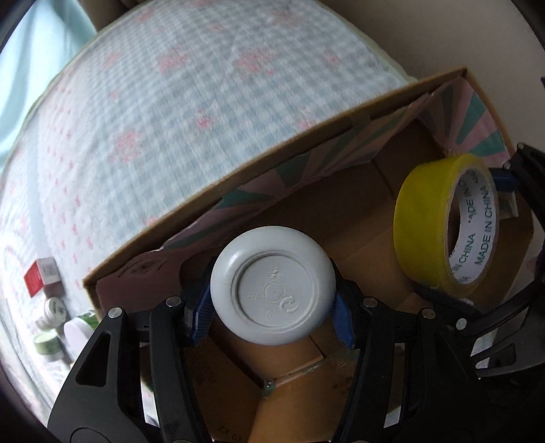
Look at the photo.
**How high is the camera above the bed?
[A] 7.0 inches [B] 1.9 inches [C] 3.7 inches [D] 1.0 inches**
[A] 7.0 inches

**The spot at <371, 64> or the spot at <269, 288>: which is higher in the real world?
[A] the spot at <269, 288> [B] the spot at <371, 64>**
[A] the spot at <269, 288>

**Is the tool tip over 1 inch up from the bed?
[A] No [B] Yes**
[B] Yes

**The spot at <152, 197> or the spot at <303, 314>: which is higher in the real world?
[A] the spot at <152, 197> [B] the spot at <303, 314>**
[B] the spot at <303, 314>

